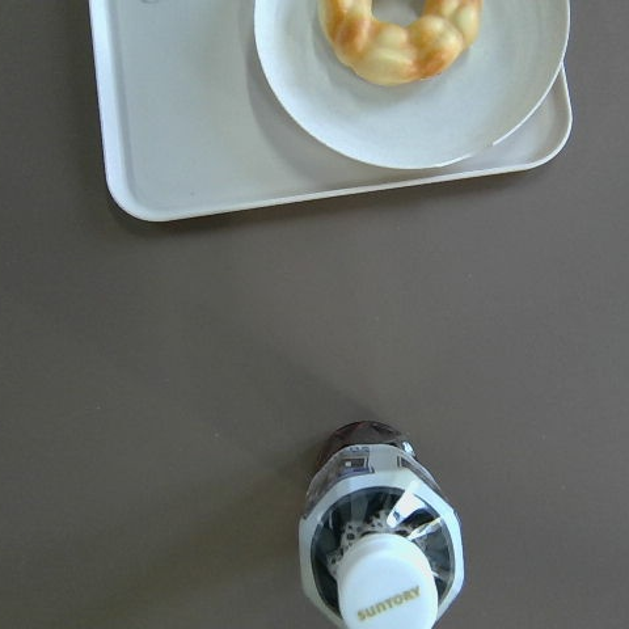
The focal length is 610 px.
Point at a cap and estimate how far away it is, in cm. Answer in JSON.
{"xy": [384, 577], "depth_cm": 18.3}
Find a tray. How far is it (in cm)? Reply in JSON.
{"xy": [201, 140], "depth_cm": 41.2}
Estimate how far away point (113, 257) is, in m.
0.41
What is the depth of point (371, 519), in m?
0.21
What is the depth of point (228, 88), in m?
0.41
